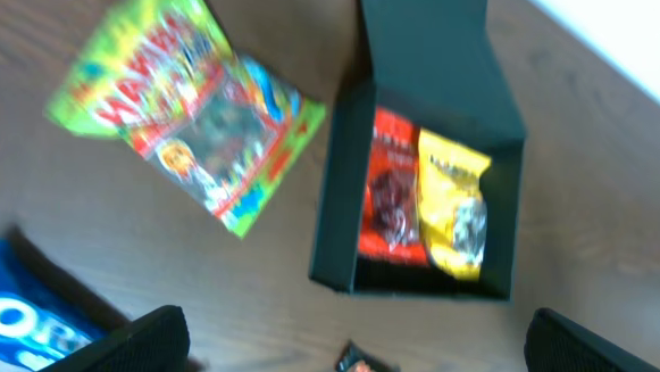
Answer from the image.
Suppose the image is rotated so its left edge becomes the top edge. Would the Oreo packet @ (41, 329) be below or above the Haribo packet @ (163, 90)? above
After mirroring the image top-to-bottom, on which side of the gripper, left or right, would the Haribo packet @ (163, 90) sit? left
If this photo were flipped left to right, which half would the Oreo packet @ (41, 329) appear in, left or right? right
